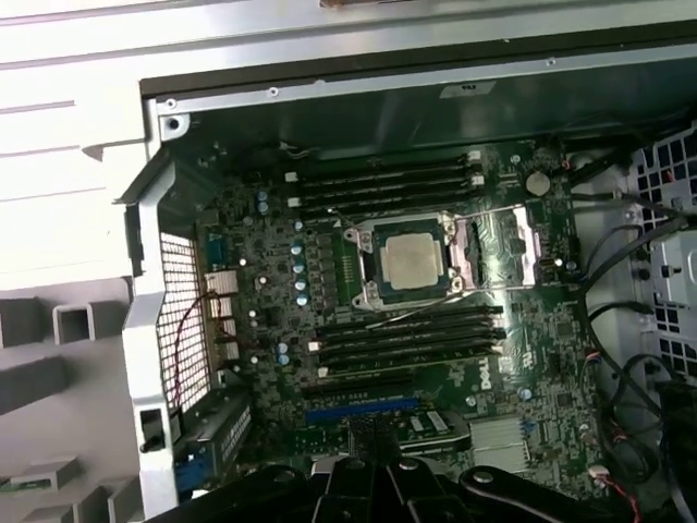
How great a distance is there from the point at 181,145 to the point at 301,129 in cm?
7.8

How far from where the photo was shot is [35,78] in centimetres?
37.6

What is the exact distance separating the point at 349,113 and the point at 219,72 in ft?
0.246

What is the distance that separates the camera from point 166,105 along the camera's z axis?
207 millimetres

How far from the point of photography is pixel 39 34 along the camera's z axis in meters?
0.377

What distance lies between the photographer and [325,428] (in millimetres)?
348

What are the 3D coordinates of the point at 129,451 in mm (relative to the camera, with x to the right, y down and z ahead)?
(-185, 158, 364)

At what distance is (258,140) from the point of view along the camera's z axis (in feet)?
0.926

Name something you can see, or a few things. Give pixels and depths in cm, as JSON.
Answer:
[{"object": "socket", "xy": [376, 298], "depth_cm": 35.1}, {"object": "motherboard", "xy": [512, 372], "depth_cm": 35.7}]

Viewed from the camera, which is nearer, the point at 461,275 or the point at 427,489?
the point at 427,489

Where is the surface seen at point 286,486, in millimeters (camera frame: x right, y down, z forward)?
(-14, 53, 103)

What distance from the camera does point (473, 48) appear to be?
0.687 ft

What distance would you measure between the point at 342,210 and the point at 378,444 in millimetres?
244

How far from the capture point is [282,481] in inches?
4.16

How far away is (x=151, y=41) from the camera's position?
37.9 centimetres

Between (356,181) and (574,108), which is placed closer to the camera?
(574,108)

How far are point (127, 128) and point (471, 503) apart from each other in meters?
0.209

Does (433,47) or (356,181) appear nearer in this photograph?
(433,47)
